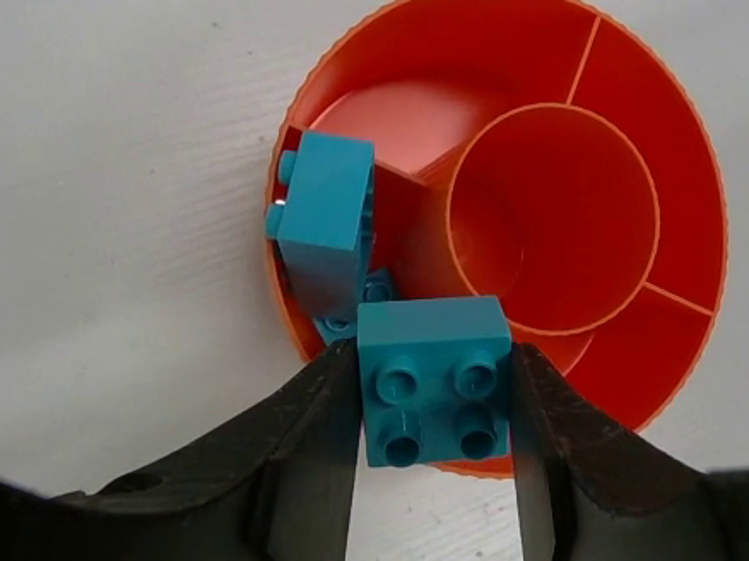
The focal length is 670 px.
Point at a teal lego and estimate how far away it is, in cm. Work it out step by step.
Pixel: (433, 354)
Edges: (431, 300), (441, 461)
Apparent span = sqrt((441 - 431)^2 + (461 - 300)^2) = 161 px
Real span ≈ 3.5 cm
Distance from the camera = focal length * real span / apparent span = 670 * 3.5 / 161 = 14.6 cm
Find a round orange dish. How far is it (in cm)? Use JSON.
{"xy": [548, 180], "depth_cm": 22.6}
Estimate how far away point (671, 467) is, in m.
0.078
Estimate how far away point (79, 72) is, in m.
0.249
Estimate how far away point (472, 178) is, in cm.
25.7
